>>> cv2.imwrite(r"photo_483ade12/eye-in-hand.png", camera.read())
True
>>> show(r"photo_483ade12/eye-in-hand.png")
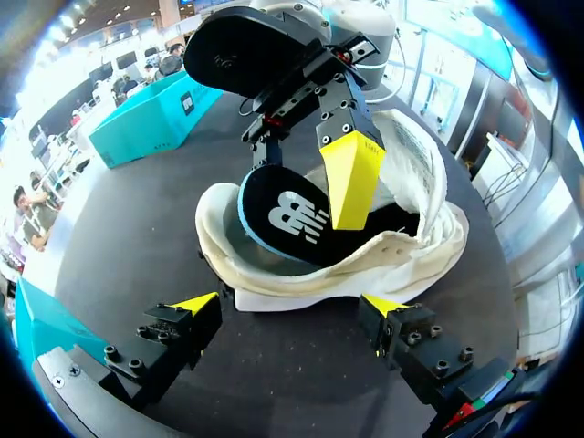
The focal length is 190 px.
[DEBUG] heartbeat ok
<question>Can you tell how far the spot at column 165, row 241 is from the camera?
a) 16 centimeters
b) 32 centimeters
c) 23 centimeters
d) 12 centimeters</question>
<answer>c) 23 centimeters</answer>
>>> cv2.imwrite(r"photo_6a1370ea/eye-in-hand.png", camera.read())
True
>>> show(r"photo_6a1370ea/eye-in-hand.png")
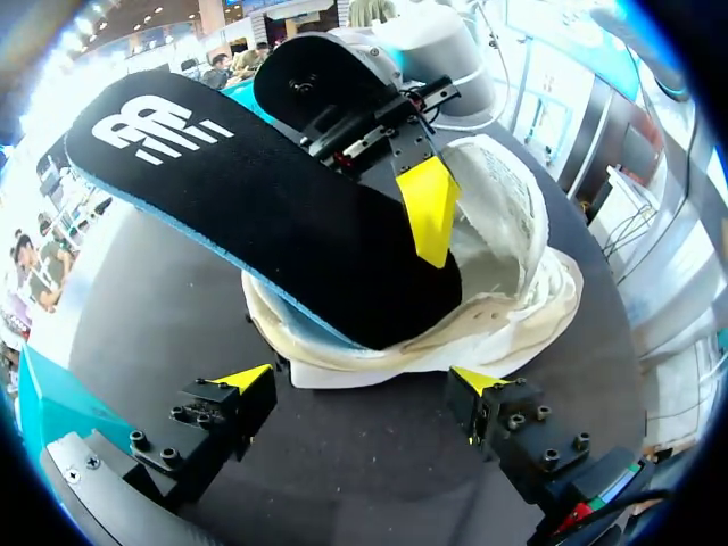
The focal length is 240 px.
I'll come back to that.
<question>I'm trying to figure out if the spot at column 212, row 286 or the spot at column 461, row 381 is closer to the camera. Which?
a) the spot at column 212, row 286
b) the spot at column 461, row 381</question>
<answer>b) the spot at column 461, row 381</answer>
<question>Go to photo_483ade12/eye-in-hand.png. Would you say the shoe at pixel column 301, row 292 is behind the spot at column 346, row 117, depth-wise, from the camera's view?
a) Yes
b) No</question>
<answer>a) Yes</answer>
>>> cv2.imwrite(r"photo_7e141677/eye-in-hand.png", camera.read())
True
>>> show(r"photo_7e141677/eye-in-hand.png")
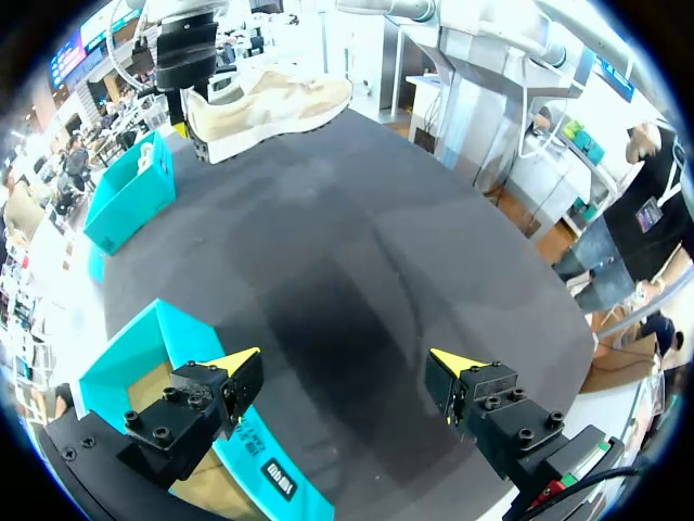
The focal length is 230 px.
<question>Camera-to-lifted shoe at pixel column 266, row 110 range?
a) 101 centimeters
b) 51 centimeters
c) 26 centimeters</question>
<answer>c) 26 centimeters</answer>
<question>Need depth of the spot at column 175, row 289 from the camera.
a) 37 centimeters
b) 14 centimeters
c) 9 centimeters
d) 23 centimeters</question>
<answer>a) 37 centimeters</answer>
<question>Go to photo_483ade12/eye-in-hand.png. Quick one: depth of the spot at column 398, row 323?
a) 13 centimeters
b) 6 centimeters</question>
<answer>b) 6 centimeters</answer>
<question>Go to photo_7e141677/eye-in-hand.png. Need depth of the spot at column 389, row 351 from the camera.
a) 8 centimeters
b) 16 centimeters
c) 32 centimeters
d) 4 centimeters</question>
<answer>c) 32 centimeters</answer>
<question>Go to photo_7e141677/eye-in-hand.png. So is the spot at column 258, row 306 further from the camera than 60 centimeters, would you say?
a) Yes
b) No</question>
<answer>b) No</answer>
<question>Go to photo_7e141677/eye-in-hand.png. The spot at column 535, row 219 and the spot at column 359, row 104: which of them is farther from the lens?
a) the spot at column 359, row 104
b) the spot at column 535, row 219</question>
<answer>a) the spot at column 359, row 104</answer>
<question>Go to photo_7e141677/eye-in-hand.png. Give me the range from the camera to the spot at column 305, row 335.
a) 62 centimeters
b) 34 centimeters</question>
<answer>b) 34 centimeters</answer>
